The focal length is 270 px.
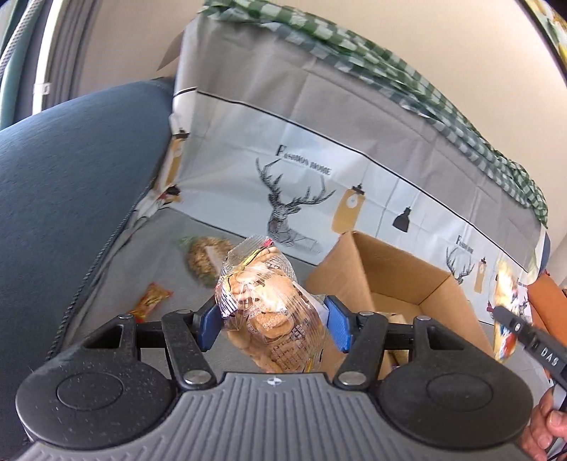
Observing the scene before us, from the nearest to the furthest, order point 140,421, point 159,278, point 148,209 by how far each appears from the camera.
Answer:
point 140,421 < point 159,278 < point 148,209

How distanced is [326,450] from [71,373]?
0.068m

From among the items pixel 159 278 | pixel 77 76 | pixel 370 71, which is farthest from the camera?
pixel 77 76

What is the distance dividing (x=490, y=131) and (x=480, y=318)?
69.0 centimetres

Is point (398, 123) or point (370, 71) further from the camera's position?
point (398, 123)

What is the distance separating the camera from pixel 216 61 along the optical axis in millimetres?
444

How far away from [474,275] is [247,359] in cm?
85.1

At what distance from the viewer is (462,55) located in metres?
0.550

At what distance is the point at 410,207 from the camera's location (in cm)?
64.0

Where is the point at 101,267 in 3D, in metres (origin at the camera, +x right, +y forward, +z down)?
(-0.226, 0.285, 0.039)

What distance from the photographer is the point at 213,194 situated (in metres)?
0.520

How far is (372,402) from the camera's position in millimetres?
51

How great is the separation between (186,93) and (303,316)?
1.465 ft

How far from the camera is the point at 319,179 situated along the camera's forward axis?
22.28 inches

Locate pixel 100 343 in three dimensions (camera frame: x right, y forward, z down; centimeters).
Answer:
(-6.1, 7.2, 3.7)

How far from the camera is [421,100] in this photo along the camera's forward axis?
0.530 m

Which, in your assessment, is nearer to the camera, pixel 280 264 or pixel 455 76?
pixel 280 264

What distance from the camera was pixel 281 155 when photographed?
0.550m

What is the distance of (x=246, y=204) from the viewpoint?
1.771ft

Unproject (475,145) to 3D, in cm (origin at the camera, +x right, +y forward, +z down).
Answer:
(59.4, 58.5, -27.3)

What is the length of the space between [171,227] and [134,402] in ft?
1.281

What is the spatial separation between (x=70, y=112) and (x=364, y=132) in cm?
57.5

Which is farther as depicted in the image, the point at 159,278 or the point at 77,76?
the point at 77,76
